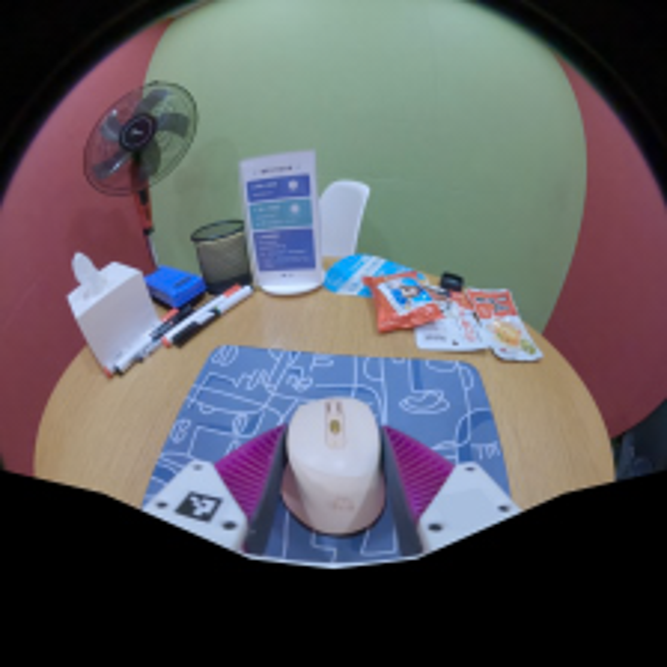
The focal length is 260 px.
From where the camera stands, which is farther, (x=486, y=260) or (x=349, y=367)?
(x=486, y=260)

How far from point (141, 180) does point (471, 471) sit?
42.84 inches

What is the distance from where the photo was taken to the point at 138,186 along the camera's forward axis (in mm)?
604

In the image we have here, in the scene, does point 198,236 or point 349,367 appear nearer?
point 349,367

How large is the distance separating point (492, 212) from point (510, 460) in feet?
3.73

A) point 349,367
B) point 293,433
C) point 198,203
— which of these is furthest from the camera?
point 198,203

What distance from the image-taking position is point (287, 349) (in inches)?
11.34

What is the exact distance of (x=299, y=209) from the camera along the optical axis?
313 millimetres

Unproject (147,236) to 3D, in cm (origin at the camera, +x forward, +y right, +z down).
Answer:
(77.1, -73.3, -37.7)

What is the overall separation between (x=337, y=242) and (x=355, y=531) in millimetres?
723

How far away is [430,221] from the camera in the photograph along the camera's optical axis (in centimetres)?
101.2

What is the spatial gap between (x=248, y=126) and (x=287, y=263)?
94.9 cm

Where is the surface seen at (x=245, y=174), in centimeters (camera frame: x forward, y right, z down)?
(28.2, -11.6, -20.8)

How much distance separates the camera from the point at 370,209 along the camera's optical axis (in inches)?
40.22

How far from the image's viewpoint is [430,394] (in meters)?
0.24

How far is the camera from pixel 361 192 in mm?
673

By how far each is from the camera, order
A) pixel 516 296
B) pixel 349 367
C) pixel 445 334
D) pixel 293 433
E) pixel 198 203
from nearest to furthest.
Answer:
1. pixel 293 433
2. pixel 349 367
3. pixel 445 334
4. pixel 198 203
5. pixel 516 296

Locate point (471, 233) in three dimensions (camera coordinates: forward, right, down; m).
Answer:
(1.006, 0.628, -0.451)

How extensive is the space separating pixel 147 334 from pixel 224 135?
1.06 metres

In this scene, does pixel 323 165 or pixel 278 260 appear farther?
pixel 323 165

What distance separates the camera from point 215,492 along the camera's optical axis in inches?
3.12

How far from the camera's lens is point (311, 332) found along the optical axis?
1.027 ft

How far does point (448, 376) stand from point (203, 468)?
0.786ft
